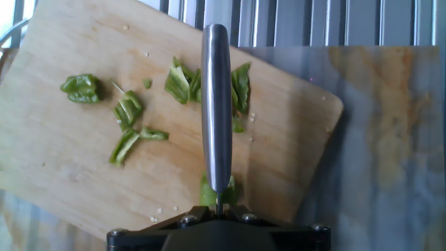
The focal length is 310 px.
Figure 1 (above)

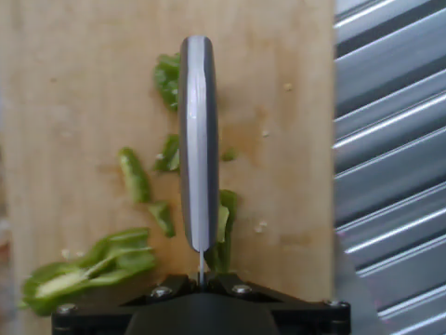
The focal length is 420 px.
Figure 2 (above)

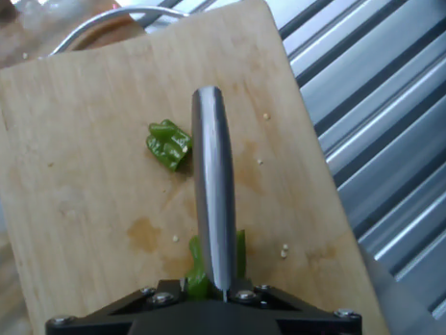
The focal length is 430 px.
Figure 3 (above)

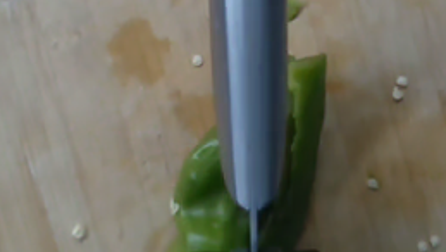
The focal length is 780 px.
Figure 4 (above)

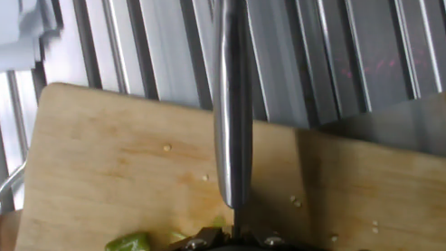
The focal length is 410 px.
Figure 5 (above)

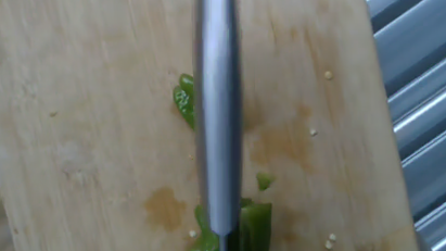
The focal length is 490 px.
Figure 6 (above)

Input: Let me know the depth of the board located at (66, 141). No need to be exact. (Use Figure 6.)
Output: I'd estimate 11 inches.
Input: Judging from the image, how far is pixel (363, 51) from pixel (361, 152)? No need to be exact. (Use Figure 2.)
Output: Somewhere around 3 inches.
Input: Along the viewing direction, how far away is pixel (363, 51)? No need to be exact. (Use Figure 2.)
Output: It's about 12 inches away.
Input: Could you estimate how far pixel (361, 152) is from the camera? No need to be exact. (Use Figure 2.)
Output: Somewhere near 12 inches.
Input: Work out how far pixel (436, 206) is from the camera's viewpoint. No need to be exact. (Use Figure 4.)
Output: I'd estimate 12 inches.
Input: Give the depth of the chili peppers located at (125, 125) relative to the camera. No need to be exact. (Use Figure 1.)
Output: 13 inches or so.
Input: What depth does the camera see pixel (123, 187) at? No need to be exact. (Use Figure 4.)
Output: 12 inches.
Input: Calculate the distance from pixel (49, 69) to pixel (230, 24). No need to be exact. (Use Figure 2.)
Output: About 5 inches, straight-line.
